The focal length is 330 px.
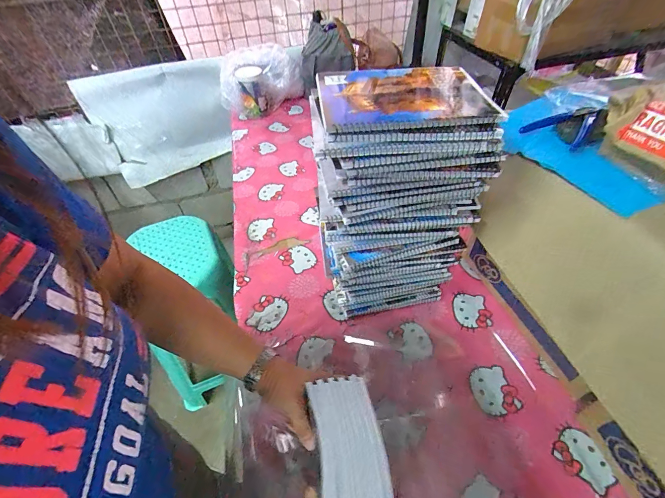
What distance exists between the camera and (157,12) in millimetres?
1162

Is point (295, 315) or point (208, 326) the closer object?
point (208, 326)

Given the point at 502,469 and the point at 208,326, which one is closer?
the point at 208,326

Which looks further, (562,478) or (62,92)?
(62,92)

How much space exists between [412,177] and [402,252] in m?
0.15

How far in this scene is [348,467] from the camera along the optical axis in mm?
319

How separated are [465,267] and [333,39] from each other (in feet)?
3.17

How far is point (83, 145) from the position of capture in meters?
1.29

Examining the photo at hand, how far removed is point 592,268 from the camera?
0.48m

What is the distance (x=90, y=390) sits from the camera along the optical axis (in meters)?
0.21

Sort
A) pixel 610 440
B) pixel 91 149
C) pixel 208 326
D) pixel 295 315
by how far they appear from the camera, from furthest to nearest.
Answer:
1. pixel 91 149
2. pixel 295 315
3. pixel 610 440
4. pixel 208 326

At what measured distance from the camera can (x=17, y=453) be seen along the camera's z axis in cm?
17.2

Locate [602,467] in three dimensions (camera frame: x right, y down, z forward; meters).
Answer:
(0.383, 0.310, 0.463)

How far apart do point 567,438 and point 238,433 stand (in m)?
0.52

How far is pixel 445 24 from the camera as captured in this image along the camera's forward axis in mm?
1418

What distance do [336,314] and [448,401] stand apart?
25.1 centimetres

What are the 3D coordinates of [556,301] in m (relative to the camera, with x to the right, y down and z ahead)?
(0.372, 0.087, 0.544)

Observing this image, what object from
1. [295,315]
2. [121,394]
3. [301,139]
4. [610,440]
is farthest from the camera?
[301,139]

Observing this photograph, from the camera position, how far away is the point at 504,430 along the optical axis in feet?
1.66

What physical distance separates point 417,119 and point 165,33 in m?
1.26

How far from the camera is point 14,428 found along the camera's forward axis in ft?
0.57

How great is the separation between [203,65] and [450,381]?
1.35 metres

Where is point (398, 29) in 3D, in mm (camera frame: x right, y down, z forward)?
(285, -944, 1409)
